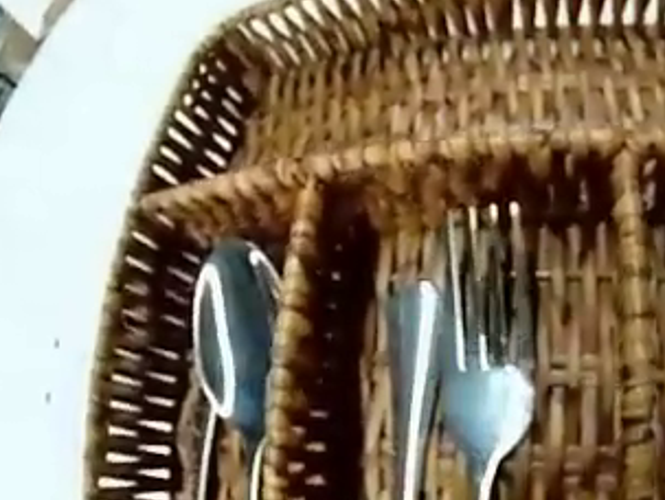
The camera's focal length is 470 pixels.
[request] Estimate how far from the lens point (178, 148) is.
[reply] 0.188 meters
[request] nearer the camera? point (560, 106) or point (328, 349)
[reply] point (328, 349)
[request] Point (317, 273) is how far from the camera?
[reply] 0.128 meters
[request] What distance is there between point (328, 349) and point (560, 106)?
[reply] 0.119 meters
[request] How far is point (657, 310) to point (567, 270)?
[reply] 0.030 meters
